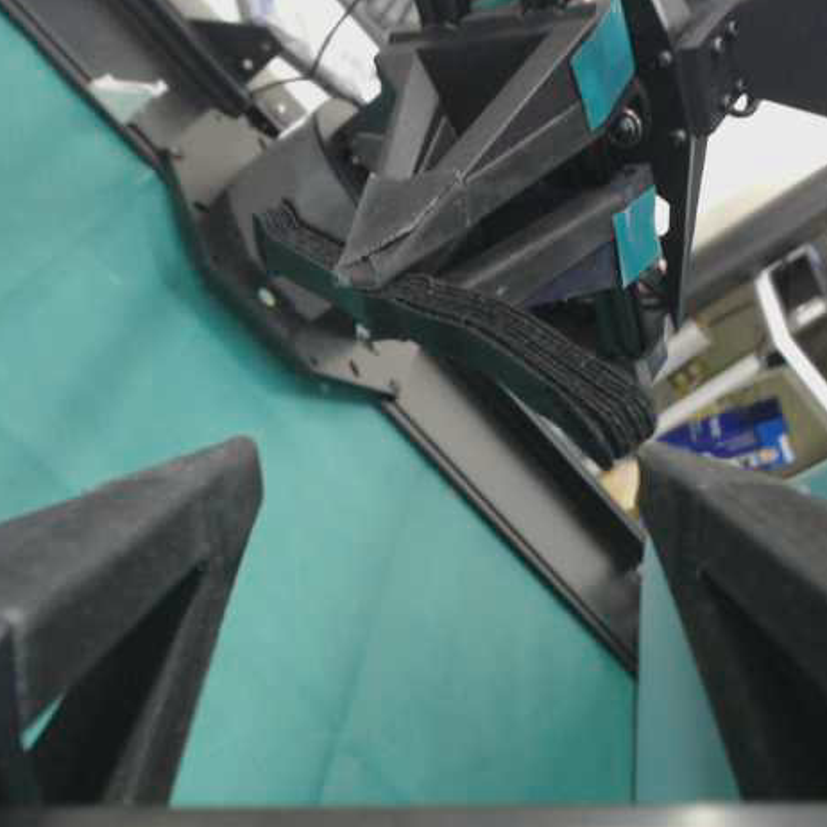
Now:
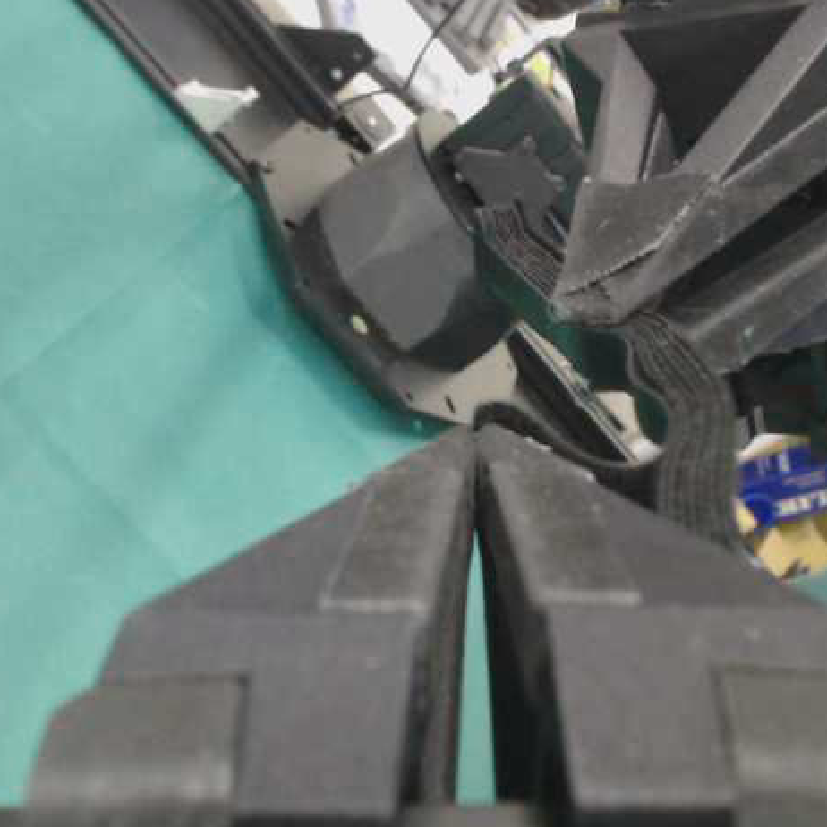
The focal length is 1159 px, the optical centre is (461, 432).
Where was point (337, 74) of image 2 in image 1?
[248, 64]
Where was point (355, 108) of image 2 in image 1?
[265, 96]
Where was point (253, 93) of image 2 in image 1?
[162, 86]
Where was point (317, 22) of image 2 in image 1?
[234, 13]
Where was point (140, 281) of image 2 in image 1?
[58, 261]
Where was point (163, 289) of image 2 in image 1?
[80, 267]
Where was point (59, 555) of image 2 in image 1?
out of view
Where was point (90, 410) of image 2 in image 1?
[13, 376]
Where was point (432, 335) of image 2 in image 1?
[334, 306]
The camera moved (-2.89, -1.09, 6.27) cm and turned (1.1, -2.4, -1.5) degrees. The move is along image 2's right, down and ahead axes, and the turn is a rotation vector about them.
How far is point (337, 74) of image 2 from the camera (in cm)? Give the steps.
In image 1: (248, 64)
Lens distortion: small
With the camera's turn undone = (248, 64) rotated by (-1.1, 2.4, 1.5) degrees = (308, 86)
Disparity in x = 308 − 337 = -29 px
Pixels from centre = 308 − 461 = -153 px
Depth = (focal length × move right − pixels from centre × move ahead) / disparity = (1159 × (-2.89) − (-153) × 6.27) / (-29) = (-3349.51 − (-959.31)) / (-29) = -2390.2 / (-29) = 82.4 cm
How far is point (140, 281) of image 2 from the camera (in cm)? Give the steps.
In image 1: (58, 261)
Lens distortion: small
With the camera's turn undone = (58, 261) rotated by (-1.1, 2.4, 1.5) degrees = (117, 276)
Disparity in x = 117 − 140 = -23 px
Pixels from centre = 117 − 461 = -344 px
Depth = (focal length × move right − pixels from centre × move ahead) / disparity = (1159 × (-2.89) − (-344) × 6.27) / (-23) = (-3349.51 − (-2156.88)) / (-23) = -1192.63 / (-23) = 51.9 cm
